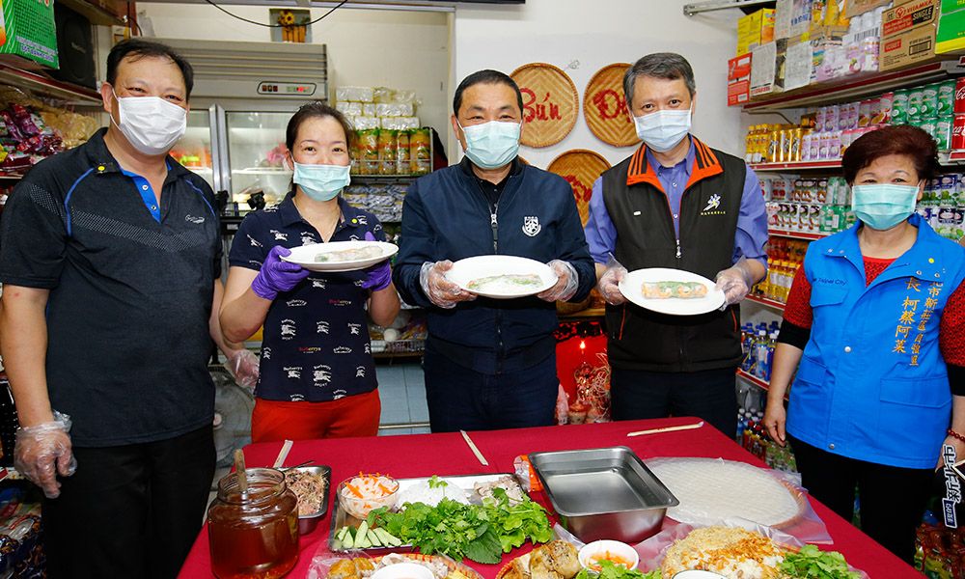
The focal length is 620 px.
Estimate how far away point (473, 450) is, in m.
1.878
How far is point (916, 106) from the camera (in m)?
3.064
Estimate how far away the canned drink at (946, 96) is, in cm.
288.9
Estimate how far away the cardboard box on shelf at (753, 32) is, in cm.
425.4
